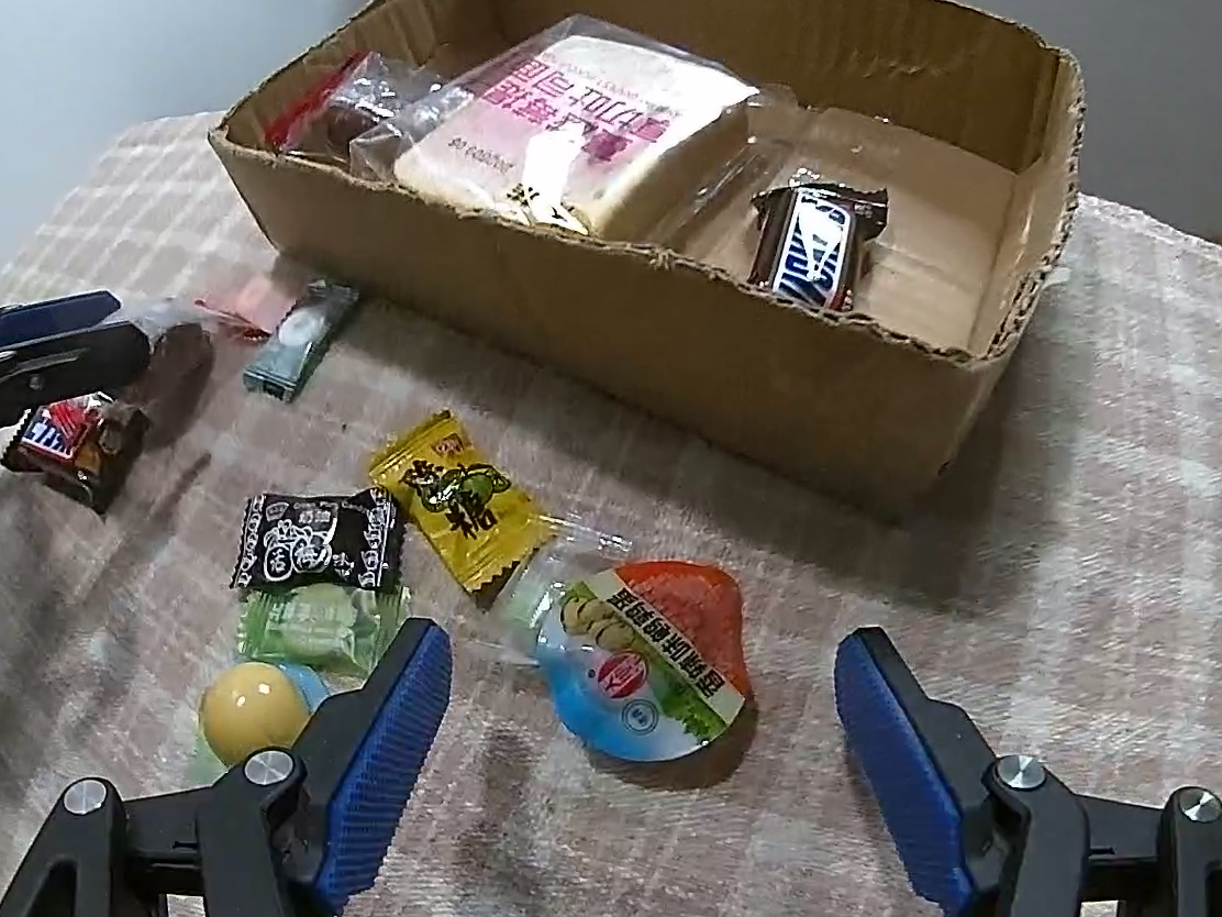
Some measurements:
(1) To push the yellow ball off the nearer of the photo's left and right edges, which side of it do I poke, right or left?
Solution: right
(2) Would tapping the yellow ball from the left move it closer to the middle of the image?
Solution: yes
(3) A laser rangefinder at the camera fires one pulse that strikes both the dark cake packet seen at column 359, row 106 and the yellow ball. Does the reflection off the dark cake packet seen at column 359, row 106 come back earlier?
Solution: no
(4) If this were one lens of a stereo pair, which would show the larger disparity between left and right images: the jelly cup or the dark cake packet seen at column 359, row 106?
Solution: the jelly cup
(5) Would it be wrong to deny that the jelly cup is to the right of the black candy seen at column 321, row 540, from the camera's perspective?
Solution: yes
